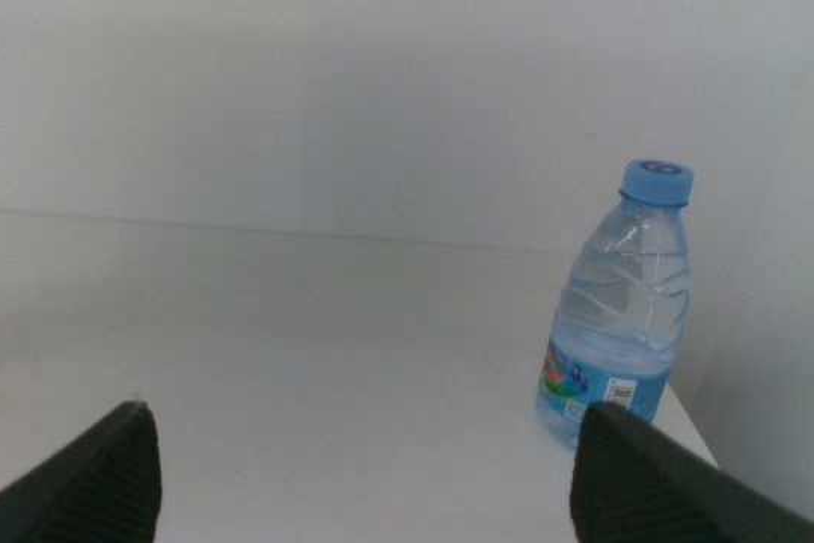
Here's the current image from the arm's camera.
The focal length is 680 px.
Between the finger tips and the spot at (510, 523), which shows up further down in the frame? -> the spot at (510, 523)
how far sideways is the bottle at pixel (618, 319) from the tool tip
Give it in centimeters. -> right by 14.3 centimeters
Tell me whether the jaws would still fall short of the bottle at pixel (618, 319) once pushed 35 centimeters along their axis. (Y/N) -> N
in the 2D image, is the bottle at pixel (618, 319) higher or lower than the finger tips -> higher
